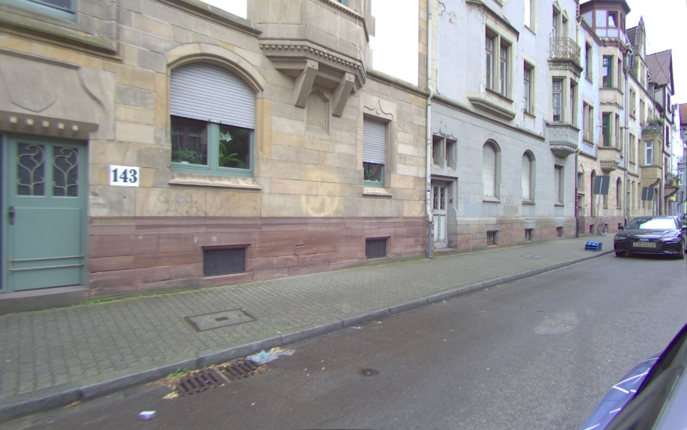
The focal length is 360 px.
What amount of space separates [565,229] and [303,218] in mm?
16131

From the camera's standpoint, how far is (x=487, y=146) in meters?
13.2

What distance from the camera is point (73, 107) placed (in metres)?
5.02

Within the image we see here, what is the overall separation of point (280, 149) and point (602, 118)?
2388 centimetres

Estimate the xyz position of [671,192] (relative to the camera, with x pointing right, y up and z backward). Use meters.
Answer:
(35.23, 1.91, -37.60)

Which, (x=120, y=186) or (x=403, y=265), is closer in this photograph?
(x=120, y=186)

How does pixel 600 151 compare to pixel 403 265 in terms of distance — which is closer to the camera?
pixel 403 265

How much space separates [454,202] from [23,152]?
34.7 feet

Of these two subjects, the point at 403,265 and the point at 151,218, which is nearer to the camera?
the point at 151,218

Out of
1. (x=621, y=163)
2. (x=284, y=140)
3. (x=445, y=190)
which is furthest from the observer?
(x=621, y=163)

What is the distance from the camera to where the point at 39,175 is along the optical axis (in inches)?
197

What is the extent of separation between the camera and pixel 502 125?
13.5 metres

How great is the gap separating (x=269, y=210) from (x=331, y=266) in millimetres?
1946

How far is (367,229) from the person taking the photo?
873cm

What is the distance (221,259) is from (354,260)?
10.3 ft

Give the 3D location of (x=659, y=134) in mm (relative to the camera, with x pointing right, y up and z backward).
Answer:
(27488, 6284, -30433)

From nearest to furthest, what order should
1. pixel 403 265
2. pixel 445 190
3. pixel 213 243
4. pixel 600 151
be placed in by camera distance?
pixel 213 243 < pixel 403 265 < pixel 445 190 < pixel 600 151

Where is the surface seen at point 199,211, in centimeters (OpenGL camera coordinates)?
(-241, -1, -614)

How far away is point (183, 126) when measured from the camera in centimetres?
895

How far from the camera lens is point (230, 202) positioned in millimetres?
6505

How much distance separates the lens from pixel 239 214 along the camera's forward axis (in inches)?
260

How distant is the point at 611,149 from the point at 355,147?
2204cm

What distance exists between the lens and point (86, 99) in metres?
5.13
